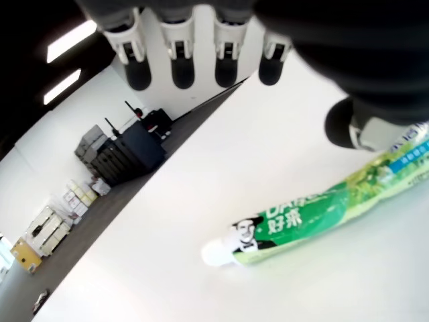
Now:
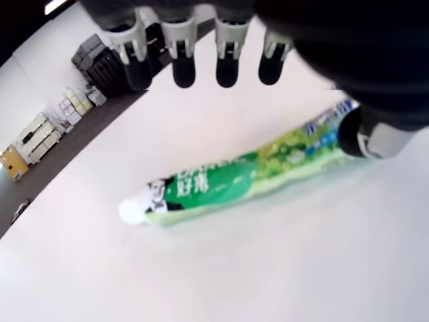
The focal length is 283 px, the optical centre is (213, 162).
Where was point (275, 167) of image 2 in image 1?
moved
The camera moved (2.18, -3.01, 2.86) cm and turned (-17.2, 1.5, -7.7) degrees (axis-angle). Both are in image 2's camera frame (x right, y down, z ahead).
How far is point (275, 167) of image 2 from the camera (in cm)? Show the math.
In image 1: it moved, so can't triangulate
Depth by eye ≈ 16.8 cm
